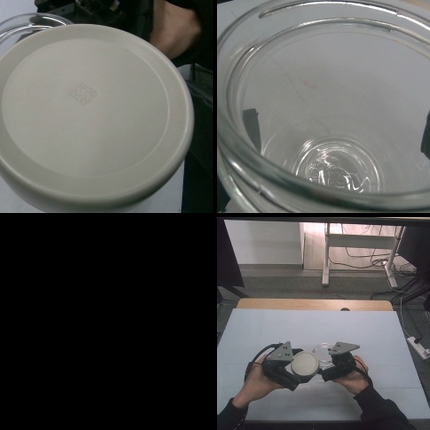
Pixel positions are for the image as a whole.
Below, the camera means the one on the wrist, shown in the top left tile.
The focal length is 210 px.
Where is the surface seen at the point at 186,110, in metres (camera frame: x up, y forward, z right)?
(-0.002, 0.081, 0.028)

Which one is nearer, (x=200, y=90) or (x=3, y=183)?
(x=200, y=90)

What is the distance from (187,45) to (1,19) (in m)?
0.34

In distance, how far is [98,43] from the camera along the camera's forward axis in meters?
0.09

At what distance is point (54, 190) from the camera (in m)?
0.06

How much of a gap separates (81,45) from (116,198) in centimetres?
6.2

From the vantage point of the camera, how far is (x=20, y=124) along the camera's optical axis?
0.227ft

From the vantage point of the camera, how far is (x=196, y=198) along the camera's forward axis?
0.813 ft

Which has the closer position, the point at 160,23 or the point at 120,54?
the point at 120,54

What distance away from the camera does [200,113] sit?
3.37 inches

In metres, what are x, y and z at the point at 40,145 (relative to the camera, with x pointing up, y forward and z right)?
(-0.013, 0.067, -0.022)

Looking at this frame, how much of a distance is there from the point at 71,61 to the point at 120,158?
0.140 ft

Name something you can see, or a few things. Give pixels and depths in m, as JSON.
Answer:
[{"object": "round off-white lid", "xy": [85, 113], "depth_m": 0.076}]

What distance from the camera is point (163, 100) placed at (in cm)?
8.3

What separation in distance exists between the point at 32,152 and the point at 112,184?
0.03 metres

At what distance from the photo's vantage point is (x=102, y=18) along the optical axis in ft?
0.53

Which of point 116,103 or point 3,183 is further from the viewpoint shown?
point 3,183

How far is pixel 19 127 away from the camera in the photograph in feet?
0.23
